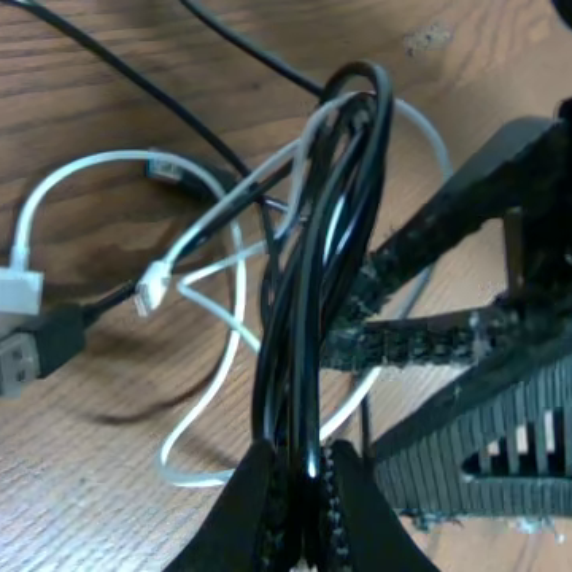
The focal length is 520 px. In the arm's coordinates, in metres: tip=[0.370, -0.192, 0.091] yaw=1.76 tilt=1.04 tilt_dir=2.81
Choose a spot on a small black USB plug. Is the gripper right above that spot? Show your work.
Small black USB plug: at (32, 353)
Going straight down, the gripper lands at: (298, 468)
Offset right in the picture ~ -0.029 m
Offset up in the picture ~ 0.034 m
Picture right, in the arm's axes = (cos(yaw), sin(yaw)) = (cos(1.76), sin(1.76)) = (-0.188, 0.982)
Picture up, in the arm's axes = (-sin(yaw), cos(yaw)) = (-0.982, -0.188)
Move = offset right * picture right + offset up * picture up = -0.029 * (-0.188, 0.982) + 0.034 * (-0.982, -0.188) = (-0.028, -0.035) m
New position = tip + move = (0.370, -0.192) + (-0.028, -0.035) = (0.342, -0.227) m
Length of the move = sqrt((-0.028)**2 + (-0.035)**2) = 0.045 m
Lined up (within 0.02 m)? 0.045 >= 0.02, so no
